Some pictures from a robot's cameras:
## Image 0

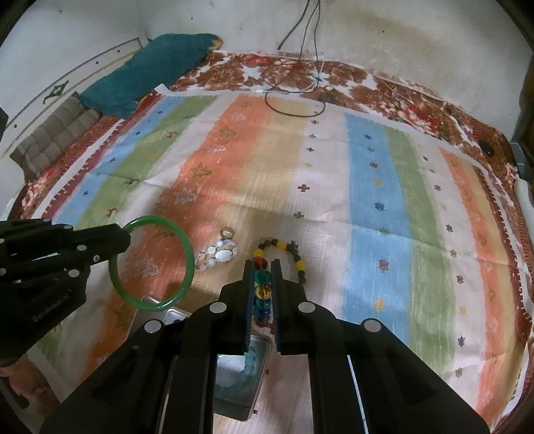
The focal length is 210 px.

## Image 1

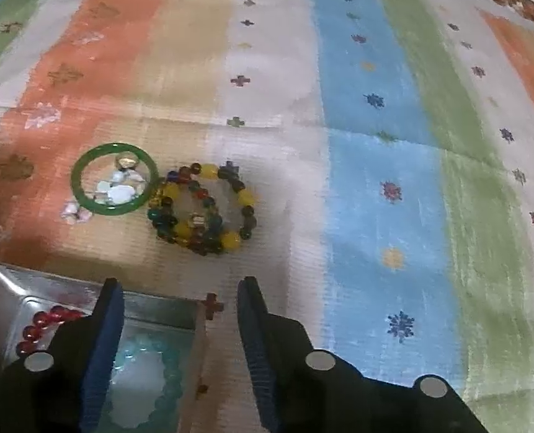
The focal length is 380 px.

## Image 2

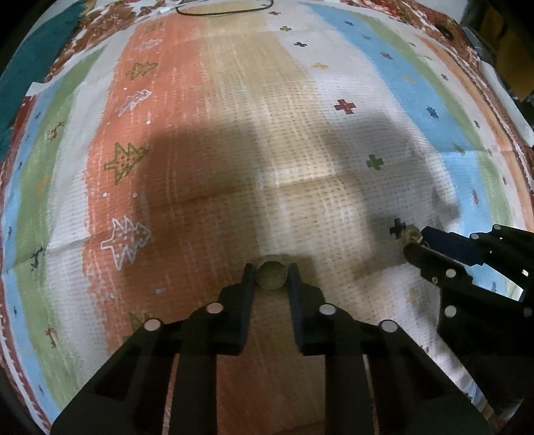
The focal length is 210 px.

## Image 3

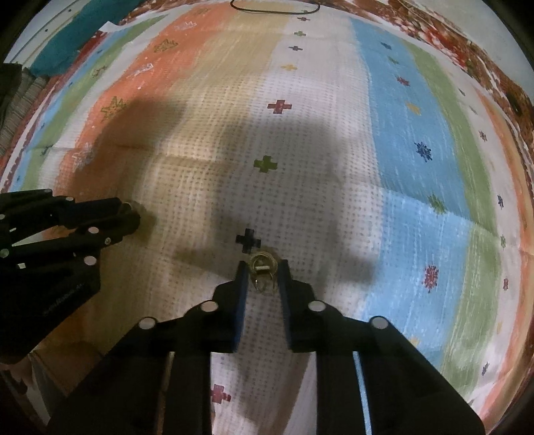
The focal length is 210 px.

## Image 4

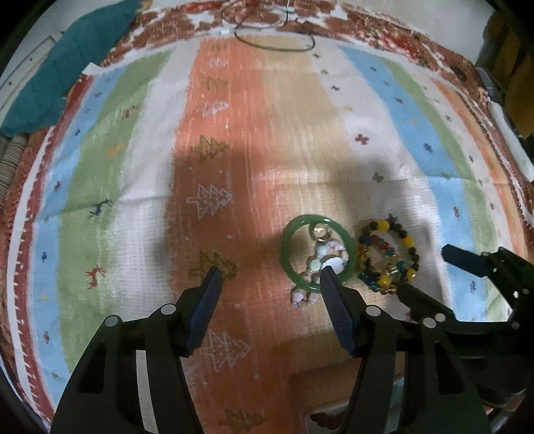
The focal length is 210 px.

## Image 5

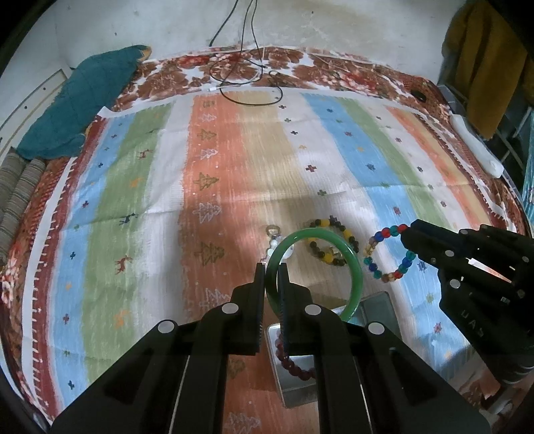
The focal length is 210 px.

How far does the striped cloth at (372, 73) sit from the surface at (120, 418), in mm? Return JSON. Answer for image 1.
{"value_mm": 407}

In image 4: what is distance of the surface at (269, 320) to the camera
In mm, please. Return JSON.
{"value_mm": 158}

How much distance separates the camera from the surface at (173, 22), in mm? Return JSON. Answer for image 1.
{"value_mm": 410}

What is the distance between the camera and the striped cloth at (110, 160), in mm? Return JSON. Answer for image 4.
{"value_mm": 198}

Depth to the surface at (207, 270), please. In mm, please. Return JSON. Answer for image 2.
{"value_mm": 116}

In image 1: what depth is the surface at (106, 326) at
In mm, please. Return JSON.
{"value_mm": 90}

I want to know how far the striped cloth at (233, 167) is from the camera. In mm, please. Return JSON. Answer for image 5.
{"value_mm": 352}

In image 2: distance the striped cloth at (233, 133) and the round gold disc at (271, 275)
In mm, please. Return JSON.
{"value_mm": 101}

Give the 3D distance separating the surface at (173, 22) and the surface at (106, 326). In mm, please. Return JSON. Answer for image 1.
{"value_mm": 421}

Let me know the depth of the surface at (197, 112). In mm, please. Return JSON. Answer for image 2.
{"value_mm": 140}

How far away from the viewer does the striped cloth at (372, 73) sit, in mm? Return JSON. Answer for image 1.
{"value_mm": 400}

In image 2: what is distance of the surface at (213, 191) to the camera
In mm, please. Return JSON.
{"value_mm": 127}

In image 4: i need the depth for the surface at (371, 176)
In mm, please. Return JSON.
{"value_mm": 216}

